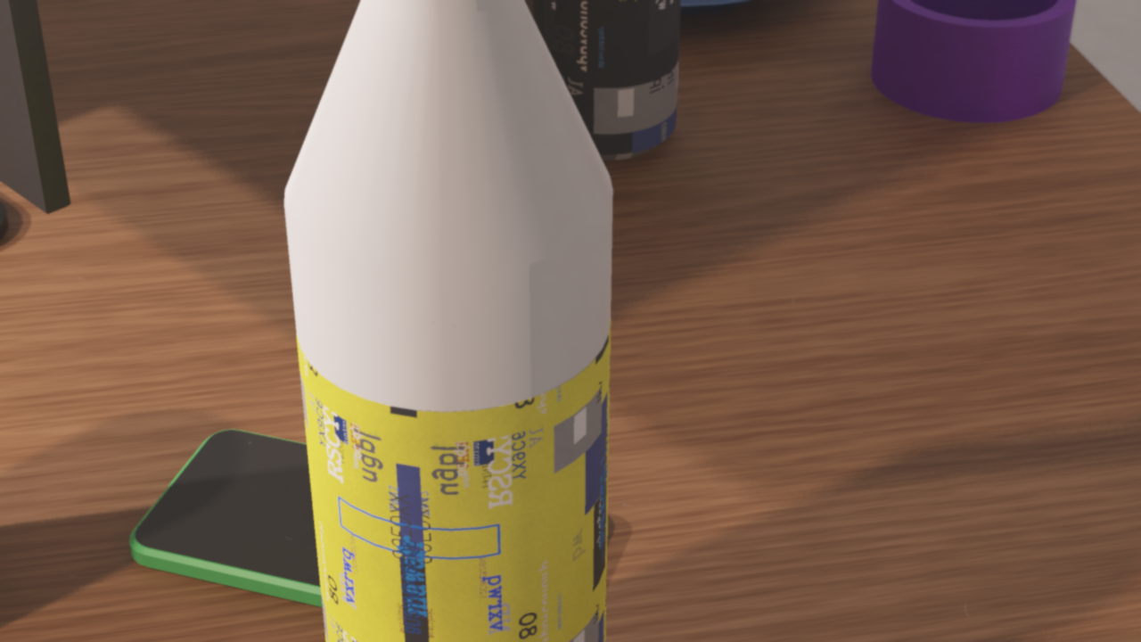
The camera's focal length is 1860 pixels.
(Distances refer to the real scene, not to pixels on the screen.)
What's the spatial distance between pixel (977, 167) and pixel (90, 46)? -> The distance from pixel (977, 167) to pixel (90, 46) is 0.437 m.
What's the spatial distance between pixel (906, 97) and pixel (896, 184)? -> The distance from pixel (906, 97) to pixel (896, 184) is 0.075 m.
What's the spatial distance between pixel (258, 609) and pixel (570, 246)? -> The distance from pixel (258, 609) to pixel (570, 246) is 0.227 m.
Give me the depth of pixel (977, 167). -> The photo places pixel (977, 167) at a depth of 0.826 m.
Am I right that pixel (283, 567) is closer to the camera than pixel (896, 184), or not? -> yes
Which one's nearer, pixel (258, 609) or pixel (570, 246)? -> Comparing how far pixel (258, 609) and pixel (570, 246) are from the camera, the nearer is pixel (570, 246).
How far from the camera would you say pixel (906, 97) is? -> The estimated depth of pixel (906, 97) from the camera is 0.871 m.
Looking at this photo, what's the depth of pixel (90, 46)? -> Seen from the camera, pixel (90, 46) lies at a depth of 0.927 m.
